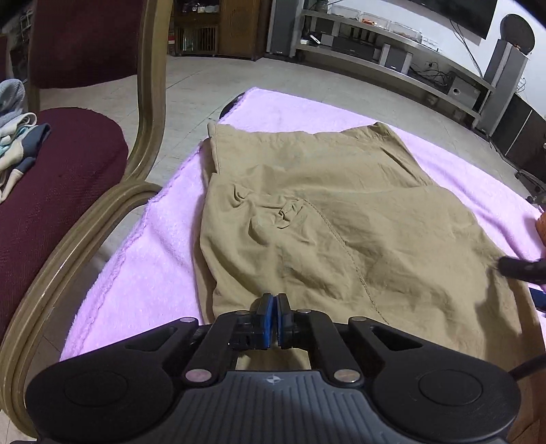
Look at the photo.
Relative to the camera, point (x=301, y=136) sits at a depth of 10.5 in.
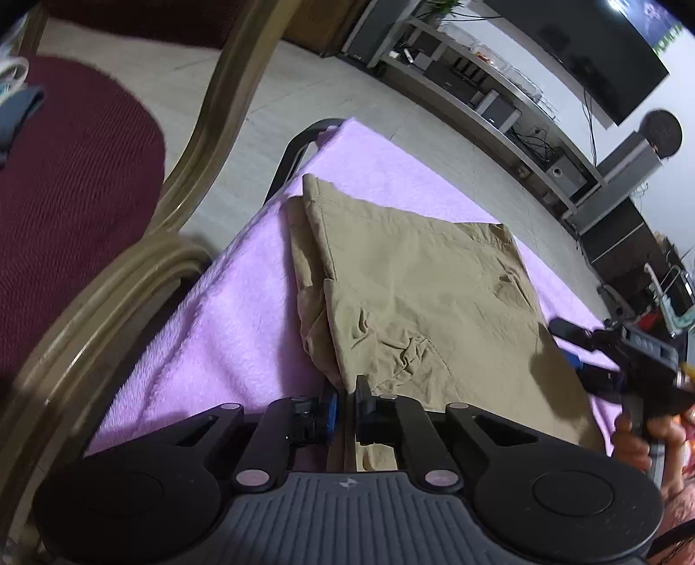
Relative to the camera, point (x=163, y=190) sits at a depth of 7.2 in.
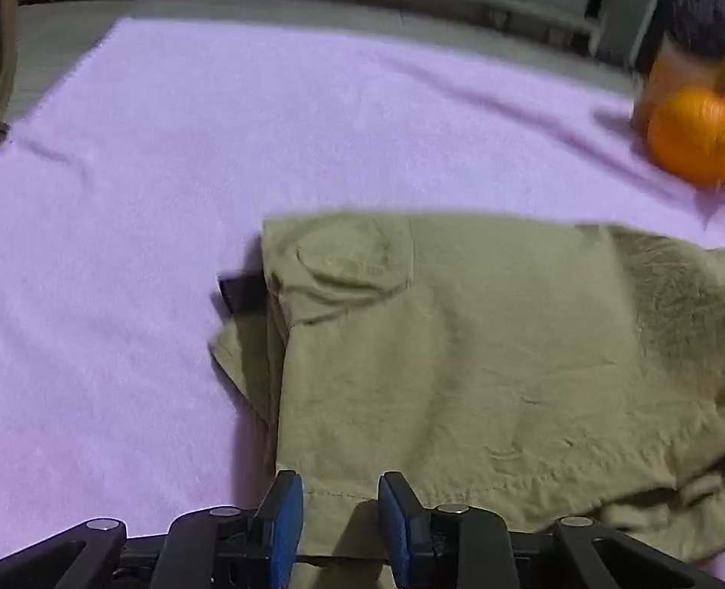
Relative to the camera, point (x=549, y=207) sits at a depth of 15.5 in.
